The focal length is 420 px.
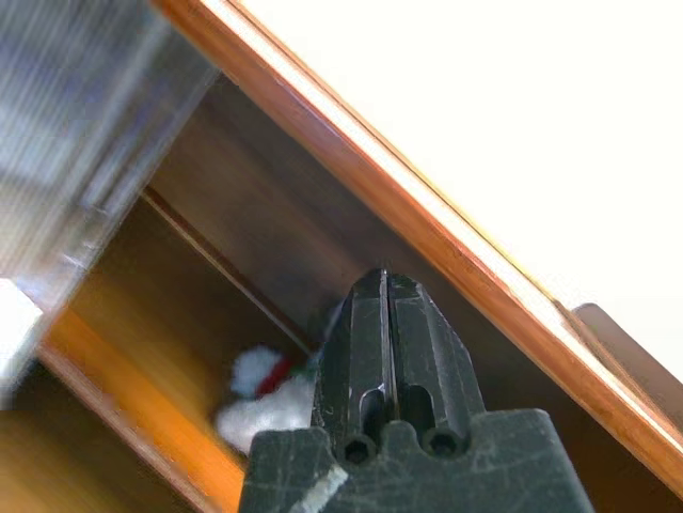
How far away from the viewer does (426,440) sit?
0.063 metres

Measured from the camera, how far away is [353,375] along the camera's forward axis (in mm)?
73

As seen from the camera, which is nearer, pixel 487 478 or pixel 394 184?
pixel 487 478

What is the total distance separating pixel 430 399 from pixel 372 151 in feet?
0.235

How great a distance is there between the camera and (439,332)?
0.281ft

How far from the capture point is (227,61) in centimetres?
12.6

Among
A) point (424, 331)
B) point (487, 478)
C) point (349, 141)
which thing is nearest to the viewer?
point (487, 478)

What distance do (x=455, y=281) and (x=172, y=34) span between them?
0.387 ft

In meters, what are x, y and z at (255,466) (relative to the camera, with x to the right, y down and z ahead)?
(-0.012, 0.031, 0.061)

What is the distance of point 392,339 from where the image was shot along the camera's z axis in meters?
0.083

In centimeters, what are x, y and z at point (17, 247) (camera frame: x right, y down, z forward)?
(-12.7, -0.3, 16.1)

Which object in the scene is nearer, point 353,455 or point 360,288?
point 353,455

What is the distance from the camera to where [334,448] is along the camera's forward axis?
64mm

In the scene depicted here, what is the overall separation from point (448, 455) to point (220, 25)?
0.127m

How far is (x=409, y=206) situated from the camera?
0.104 meters

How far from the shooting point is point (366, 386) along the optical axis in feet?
0.232

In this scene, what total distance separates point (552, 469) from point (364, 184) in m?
0.075

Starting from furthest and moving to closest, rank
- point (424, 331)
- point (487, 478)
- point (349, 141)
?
point (349, 141)
point (424, 331)
point (487, 478)

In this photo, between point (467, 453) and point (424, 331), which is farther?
point (424, 331)

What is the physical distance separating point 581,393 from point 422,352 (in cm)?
6.6

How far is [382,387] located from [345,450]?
0.013 meters

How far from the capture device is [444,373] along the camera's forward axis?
72mm

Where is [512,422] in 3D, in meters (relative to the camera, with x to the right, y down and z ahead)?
(0.026, 0.025, 0.062)
